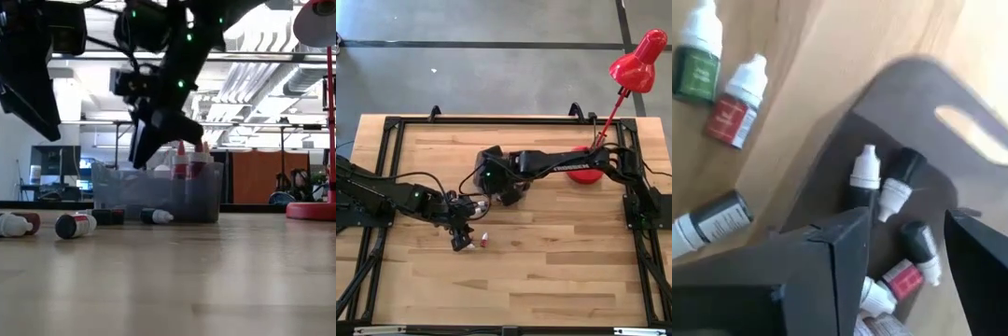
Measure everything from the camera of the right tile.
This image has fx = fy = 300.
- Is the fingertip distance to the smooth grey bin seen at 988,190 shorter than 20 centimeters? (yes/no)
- Yes
